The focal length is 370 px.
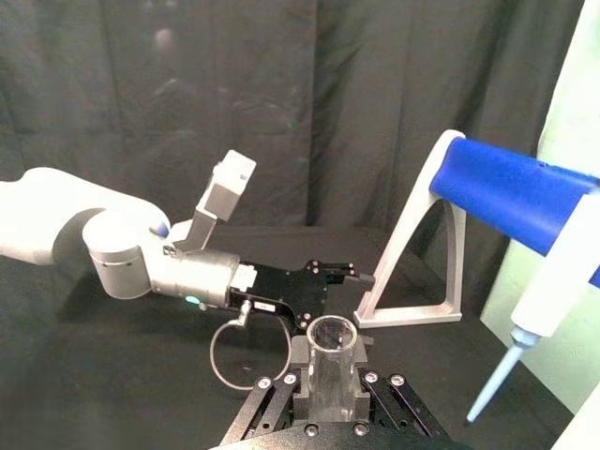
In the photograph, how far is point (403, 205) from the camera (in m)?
0.883

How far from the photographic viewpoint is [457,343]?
0.518m

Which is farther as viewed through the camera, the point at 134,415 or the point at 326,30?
the point at 326,30

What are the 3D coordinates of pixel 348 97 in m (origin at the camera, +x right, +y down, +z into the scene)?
(0.101, -0.268, 0.765)

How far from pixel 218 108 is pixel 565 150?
2.328 feet

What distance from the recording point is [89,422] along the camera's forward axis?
13.97 inches

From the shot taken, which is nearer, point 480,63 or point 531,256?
point 480,63

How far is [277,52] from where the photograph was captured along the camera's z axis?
70.3 centimetres

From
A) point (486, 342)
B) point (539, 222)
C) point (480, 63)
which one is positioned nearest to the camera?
point (539, 222)

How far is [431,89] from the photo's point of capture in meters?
0.767

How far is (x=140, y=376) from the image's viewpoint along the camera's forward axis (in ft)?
1.348

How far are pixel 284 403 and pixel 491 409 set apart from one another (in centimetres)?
40.1

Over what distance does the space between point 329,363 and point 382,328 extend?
1.433 feet

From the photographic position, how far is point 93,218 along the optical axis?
37.1 cm

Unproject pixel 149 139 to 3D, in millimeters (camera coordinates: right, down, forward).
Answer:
(-308, -179, 757)

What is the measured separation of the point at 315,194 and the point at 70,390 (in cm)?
59.9

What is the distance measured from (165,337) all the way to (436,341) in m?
0.369

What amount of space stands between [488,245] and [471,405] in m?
0.568

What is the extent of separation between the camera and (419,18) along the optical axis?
70.8 cm

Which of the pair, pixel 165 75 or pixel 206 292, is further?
pixel 165 75

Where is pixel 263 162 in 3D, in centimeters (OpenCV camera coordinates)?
(-7.6, -13.6, 79.7)

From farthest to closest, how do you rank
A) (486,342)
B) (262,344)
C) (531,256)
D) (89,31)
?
(531,256), (89,31), (486,342), (262,344)

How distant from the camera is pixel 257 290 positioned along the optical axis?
376 mm
